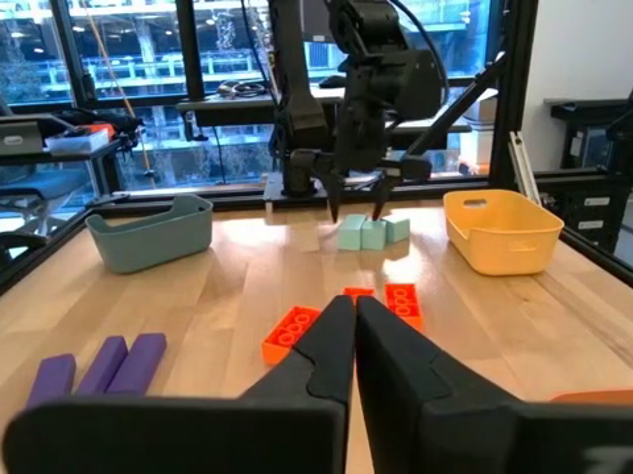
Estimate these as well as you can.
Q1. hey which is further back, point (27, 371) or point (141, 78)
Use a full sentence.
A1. For point (27, 371) versus point (141, 78), the deeper object is point (141, 78).

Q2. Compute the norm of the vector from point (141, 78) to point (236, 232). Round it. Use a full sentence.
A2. The segment joining point (141, 78) and point (236, 232) has a length of 3.1 m.

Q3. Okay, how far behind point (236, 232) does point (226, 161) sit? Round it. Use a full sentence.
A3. The distance from the camera to point (226, 161) minus the distance to point (236, 232) comes out to 2.7 m.

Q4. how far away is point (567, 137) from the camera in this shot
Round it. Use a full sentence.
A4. Measured from the camera, point (567, 137) is 3.2 m away.

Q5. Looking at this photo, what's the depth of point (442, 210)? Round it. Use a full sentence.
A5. The picture puts point (442, 210) at a depth of 0.7 m.

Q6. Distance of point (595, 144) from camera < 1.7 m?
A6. No.

